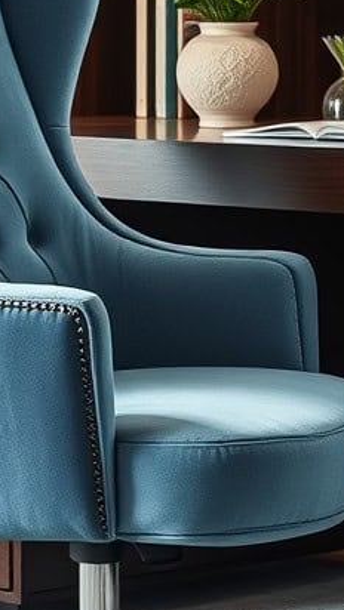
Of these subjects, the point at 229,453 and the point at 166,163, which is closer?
the point at 229,453

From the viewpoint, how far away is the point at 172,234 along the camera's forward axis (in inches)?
142

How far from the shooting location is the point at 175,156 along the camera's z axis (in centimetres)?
323

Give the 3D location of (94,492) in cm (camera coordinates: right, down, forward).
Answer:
(-8, 19, 223)

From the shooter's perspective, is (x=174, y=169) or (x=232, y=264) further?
(x=174, y=169)

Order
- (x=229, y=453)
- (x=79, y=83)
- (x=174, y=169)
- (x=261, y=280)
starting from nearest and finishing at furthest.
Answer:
(x=229, y=453)
(x=261, y=280)
(x=174, y=169)
(x=79, y=83)

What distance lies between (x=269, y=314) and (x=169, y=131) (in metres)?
0.83

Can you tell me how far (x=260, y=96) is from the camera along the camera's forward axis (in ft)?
11.7

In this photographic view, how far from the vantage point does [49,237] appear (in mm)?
2765

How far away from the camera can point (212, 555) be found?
3484mm

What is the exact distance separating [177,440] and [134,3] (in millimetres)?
2184

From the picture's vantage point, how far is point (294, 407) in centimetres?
238

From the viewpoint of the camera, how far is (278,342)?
2743 millimetres

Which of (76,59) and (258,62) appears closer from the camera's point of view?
(76,59)

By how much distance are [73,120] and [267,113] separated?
35cm

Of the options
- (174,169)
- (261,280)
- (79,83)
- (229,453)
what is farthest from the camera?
(79,83)

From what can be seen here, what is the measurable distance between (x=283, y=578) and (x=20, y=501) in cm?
142

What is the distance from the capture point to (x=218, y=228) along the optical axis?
3.66 metres

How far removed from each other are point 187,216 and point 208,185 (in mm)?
438

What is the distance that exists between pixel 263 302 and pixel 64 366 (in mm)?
580

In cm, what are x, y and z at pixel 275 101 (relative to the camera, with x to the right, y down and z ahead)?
(18, -36, 394)

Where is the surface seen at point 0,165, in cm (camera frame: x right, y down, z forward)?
(-21, -17, 274)

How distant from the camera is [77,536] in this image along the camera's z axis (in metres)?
2.26
